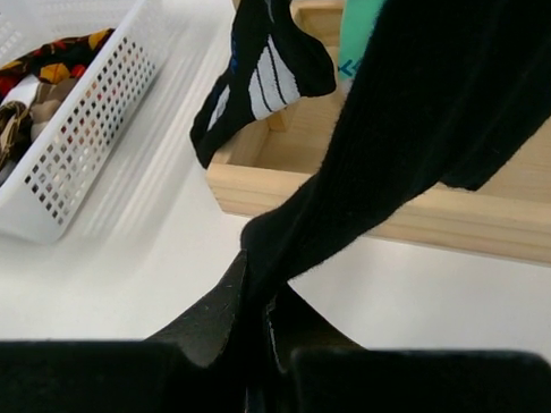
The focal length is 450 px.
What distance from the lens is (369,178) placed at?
87mm

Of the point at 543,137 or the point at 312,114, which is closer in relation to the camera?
the point at 543,137

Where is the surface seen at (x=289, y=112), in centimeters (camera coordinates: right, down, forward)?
(1.3, -8.8, 41.7)

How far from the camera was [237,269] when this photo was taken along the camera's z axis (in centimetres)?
12.8

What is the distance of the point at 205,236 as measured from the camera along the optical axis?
37.7 centimetres

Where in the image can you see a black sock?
[447,94]

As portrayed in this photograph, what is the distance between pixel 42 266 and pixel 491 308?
36.8 cm

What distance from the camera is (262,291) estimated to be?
10.5 centimetres

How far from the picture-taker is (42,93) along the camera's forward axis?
48.3 cm

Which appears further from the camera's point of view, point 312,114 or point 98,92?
point 312,114

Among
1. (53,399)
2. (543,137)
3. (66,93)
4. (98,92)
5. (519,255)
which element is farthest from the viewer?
(66,93)

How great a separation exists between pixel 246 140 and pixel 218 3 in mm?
306

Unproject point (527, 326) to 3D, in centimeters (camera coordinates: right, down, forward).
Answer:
(16.1, 7.6, 28.5)

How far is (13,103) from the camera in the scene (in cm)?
42.0

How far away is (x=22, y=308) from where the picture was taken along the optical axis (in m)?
0.374

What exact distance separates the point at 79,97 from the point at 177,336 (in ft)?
1.072

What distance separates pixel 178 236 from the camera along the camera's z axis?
383 mm

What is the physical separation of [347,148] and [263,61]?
211 millimetres
